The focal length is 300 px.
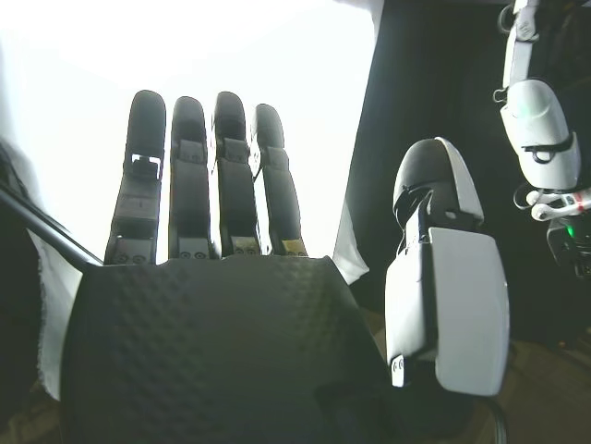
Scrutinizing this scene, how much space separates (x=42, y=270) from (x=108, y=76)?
287mm

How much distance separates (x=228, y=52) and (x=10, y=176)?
32.0cm

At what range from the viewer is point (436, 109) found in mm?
634

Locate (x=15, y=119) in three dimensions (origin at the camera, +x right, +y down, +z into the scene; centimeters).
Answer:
(-30.5, -12.8, 29.8)

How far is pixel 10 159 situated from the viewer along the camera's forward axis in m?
0.316

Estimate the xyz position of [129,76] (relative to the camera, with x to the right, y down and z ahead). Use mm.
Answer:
(-203, -197, 346)

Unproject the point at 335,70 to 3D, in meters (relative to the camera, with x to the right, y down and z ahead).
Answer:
(0.070, -0.304, 0.527)

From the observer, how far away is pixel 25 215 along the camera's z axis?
1.153 ft

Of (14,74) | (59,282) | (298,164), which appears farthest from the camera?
(298,164)

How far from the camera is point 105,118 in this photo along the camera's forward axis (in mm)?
348

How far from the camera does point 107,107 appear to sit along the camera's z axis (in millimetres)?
345

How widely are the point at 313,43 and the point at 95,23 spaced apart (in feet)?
1.031

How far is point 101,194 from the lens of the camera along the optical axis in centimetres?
37.9

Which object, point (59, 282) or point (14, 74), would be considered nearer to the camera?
point (14, 74)

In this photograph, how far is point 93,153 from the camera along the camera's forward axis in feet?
1.165

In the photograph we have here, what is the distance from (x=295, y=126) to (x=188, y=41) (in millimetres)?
219

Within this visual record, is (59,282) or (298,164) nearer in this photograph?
(59,282)

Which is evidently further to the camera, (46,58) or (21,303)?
(21,303)

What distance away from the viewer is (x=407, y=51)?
584mm

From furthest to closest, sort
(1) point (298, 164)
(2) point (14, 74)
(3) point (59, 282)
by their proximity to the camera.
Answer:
1. (1) point (298, 164)
2. (3) point (59, 282)
3. (2) point (14, 74)

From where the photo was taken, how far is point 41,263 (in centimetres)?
40.3

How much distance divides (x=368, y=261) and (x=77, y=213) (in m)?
0.706

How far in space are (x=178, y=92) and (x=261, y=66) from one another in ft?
0.448
